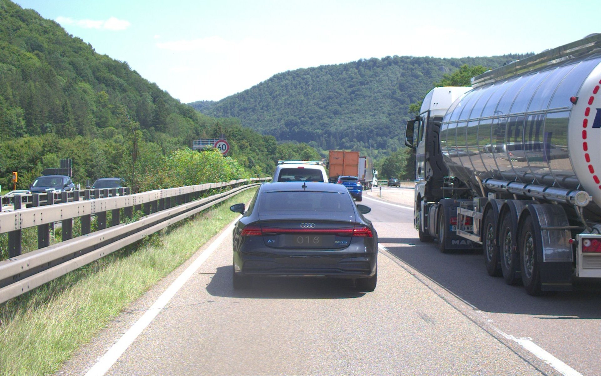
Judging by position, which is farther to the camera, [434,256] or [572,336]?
[434,256]

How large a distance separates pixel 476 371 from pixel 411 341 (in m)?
1.52

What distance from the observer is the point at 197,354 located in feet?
29.3

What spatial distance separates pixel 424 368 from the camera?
843 cm

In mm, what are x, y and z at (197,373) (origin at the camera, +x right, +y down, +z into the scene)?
(-772, 1426, 8145)

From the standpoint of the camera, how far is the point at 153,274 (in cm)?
1442

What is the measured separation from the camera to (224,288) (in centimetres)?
1407

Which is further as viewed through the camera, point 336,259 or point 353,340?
point 336,259

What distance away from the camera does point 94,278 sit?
41.8 ft

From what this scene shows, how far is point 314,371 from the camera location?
8.28 m

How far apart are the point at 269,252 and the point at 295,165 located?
15.0 metres

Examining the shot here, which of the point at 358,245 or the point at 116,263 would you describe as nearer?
the point at 358,245

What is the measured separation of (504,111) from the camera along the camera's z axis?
16.6 meters

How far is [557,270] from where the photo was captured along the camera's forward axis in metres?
12.7

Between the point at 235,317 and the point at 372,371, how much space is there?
10.9ft

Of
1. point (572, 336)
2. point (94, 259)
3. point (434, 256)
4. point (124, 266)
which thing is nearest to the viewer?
point (572, 336)

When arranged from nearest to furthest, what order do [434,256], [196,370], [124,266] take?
[196,370], [124,266], [434,256]

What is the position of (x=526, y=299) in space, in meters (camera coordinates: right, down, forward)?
(2.81, 1.41, 13.21)

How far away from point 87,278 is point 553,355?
18.7ft

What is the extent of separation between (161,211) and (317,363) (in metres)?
13.2

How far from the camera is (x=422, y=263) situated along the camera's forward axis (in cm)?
1832

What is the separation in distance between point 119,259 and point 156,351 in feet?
20.8

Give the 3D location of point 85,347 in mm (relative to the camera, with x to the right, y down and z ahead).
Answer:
(-1807, 1376, 9112)
